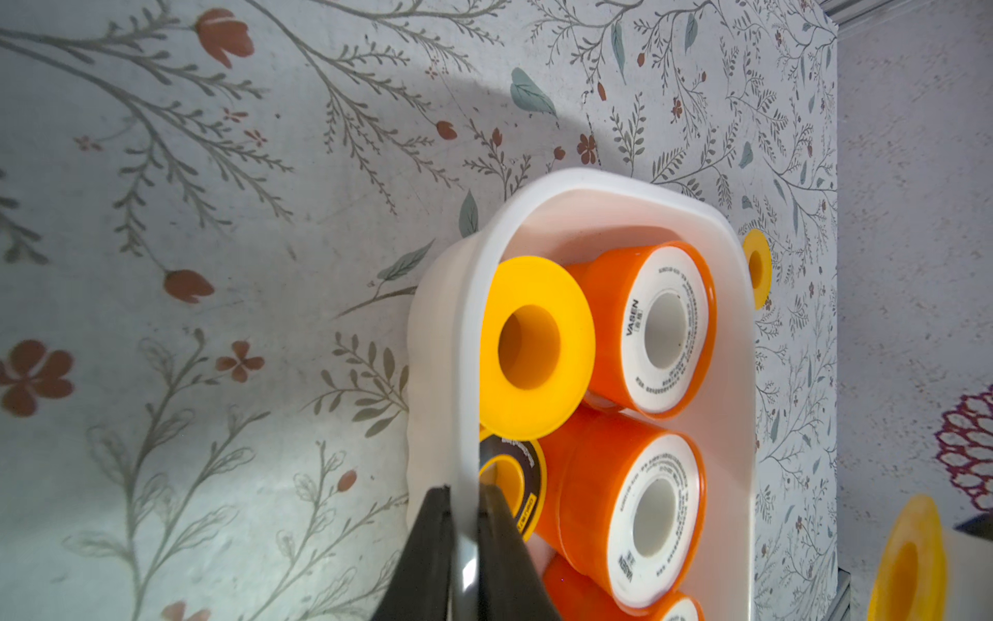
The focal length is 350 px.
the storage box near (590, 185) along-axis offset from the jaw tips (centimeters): 5.3
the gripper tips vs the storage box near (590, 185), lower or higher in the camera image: lower
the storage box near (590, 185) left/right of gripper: right
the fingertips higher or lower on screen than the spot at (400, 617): higher
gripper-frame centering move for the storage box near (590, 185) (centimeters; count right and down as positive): [3.8, -7.1]
